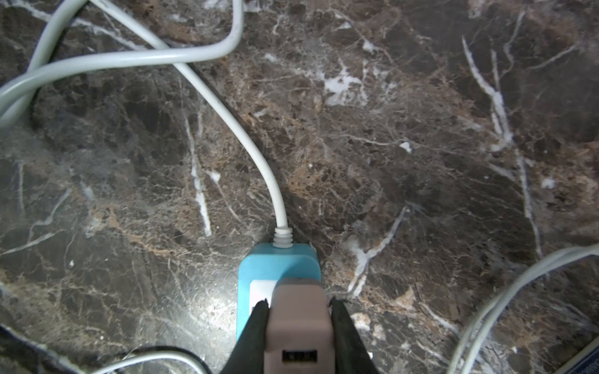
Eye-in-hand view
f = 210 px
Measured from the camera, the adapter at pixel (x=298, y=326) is 7.6cm away.
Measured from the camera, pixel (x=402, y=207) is 15.1cm away.
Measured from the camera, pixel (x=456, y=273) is 14.8cm away.
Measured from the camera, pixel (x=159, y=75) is 16.2cm away.
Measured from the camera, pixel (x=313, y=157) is 15.5cm away.
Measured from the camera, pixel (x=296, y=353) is 7.5cm away.
